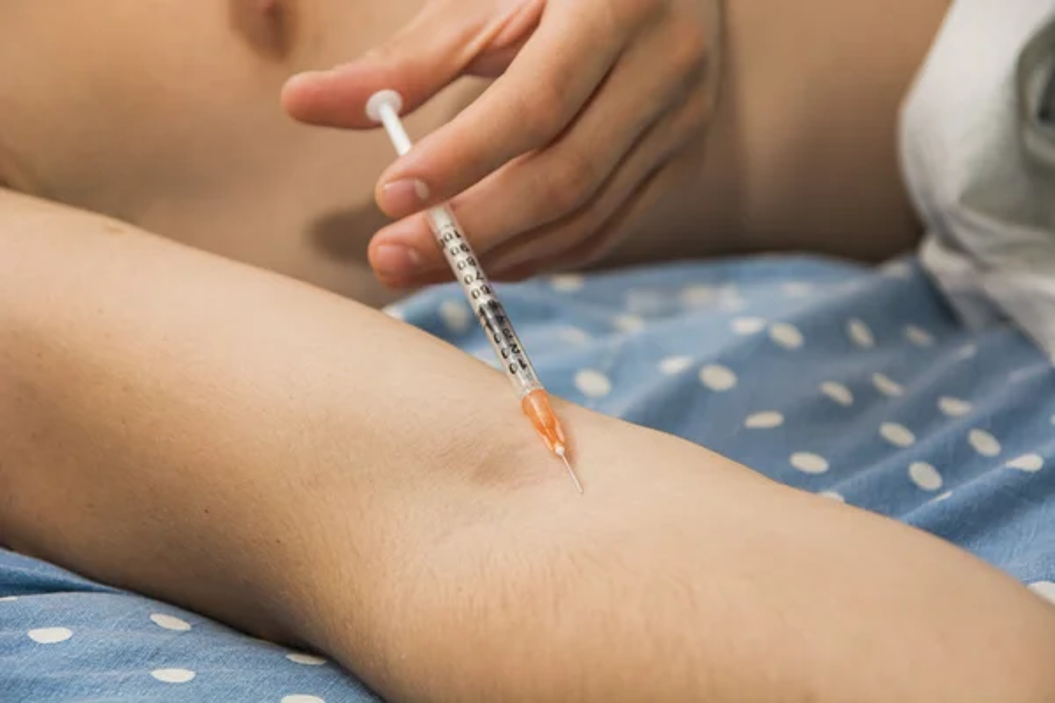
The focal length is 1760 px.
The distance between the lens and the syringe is 51.3 cm.
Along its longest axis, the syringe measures 13.0 cm.
